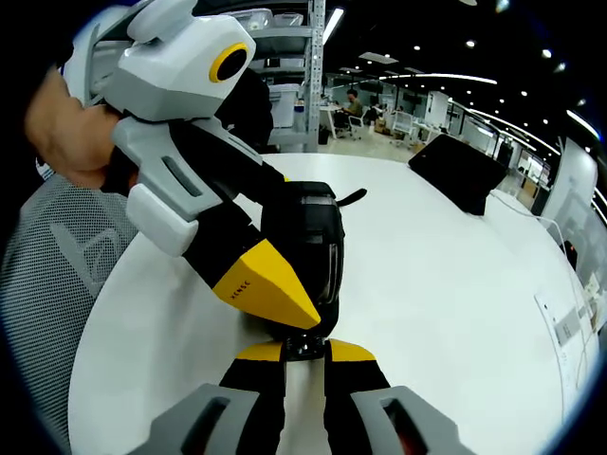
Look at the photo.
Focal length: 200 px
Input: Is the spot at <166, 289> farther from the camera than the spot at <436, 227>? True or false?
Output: False.
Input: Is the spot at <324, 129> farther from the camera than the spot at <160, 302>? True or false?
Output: True.
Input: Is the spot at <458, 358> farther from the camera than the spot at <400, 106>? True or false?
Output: False.
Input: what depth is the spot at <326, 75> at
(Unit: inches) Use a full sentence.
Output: Judging by eye, the spot at <326, 75> is 163.4 in from the camera.
